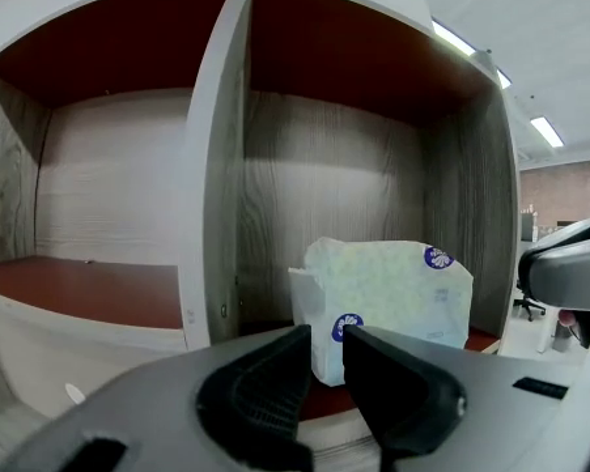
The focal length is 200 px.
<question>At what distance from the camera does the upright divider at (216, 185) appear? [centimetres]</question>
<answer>Somewhere near 9.7 cm.</answer>
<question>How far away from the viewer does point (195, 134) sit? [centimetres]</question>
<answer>It's about 7.3 cm away.</answer>
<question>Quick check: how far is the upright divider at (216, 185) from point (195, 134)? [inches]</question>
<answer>1.1 in</answer>
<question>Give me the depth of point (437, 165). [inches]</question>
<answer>8.3 in, roughly.</answer>
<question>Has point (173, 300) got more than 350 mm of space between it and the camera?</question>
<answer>Nope</answer>
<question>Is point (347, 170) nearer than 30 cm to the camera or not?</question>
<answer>Yep</answer>
